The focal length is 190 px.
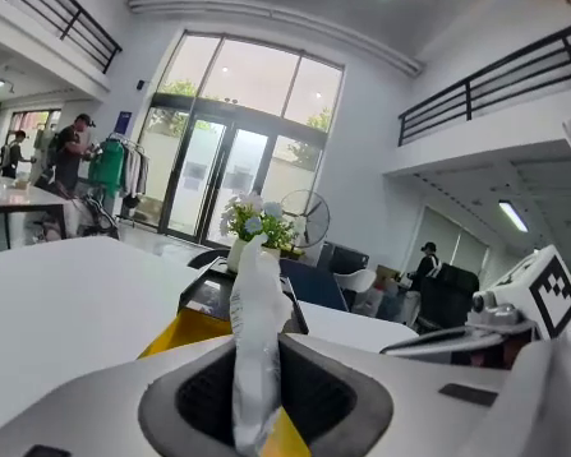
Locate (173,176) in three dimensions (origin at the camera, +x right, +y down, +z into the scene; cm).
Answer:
(-203.2, -98.2, 312.6)

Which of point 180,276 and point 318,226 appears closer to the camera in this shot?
point 180,276

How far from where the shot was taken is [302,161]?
3562 mm

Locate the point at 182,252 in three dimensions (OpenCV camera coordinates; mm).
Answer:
(-1678, 377, 2841)

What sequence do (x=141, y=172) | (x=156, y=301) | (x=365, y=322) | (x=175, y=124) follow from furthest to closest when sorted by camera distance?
(x=175, y=124)
(x=141, y=172)
(x=365, y=322)
(x=156, y=301)

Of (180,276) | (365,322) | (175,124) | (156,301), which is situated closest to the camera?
(156,301)

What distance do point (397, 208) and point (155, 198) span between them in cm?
467.6

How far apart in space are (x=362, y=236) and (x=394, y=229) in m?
0.705

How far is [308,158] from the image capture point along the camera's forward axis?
3.573m

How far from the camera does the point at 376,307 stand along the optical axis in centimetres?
279.5

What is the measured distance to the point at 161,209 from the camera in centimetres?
316.4

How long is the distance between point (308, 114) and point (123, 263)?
3941 mm

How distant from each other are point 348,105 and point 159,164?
12.283ft

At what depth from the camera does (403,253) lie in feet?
11.987

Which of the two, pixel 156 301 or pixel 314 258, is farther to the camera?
pixel 314 258

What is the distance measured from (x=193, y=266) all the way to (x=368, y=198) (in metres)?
3.342

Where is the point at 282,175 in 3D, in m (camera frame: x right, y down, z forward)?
(-0.039, -0.986, 3.531)

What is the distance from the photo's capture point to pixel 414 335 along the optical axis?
1.855 feet

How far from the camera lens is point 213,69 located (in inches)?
121.11

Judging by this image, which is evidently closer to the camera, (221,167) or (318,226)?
(318,226)

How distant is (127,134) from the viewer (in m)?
2.649

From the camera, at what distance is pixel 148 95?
2724 millimetres

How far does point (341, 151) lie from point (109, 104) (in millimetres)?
4582
